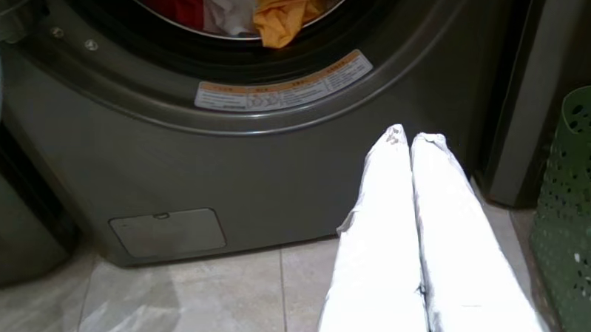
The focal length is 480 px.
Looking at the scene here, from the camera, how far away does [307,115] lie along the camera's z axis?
0.68 metres

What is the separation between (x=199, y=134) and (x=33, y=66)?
0.645 ft

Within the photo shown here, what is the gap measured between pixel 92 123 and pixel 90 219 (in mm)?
195

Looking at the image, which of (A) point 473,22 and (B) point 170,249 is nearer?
(A) point 473,22

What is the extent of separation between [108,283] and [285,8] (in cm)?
55.0

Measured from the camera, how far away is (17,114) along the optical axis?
0.63m

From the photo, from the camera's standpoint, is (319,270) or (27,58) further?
(319,270)

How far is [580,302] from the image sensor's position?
2.006 ft

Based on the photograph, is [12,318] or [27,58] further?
[12,318]

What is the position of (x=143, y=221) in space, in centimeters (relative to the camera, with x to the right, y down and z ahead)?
(-23.1, 8.6, 78.5)

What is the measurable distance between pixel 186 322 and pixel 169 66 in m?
0.41

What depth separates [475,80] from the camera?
669 millimetres

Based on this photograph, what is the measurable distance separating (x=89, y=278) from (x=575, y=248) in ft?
2.58

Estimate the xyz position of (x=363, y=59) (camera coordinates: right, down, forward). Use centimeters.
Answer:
(9.4, -14.5, 65.4)

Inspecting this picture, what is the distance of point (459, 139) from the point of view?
0.75m

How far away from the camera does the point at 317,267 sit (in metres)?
0.85

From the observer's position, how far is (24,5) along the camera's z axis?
0.53m

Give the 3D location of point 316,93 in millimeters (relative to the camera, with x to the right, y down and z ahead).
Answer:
(31, -100, 673)

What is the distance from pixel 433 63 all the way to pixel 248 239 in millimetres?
425

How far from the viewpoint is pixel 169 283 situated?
33.75 inches

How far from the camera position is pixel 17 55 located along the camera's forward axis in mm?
576
